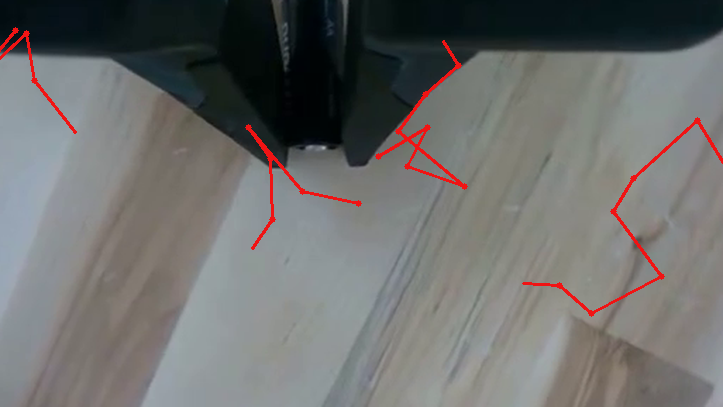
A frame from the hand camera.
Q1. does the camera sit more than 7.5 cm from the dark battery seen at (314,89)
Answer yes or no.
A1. Yes

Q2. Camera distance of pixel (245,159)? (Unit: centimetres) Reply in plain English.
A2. 11.4 cm or so.

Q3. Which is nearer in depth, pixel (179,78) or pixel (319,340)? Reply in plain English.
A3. I'd say pixel (179,78).

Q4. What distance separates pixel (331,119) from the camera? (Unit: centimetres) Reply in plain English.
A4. Looks like 10.0 cm.

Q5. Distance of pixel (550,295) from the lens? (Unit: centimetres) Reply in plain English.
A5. Estimated at 11.2 cm.

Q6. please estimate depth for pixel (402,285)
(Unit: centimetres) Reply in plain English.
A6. Somewhere near 11.4 cm.

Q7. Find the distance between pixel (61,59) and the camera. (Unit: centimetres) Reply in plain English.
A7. Roughly 11.6 cm.

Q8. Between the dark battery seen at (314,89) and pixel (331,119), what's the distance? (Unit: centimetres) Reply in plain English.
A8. Roughly 0.7 cm.

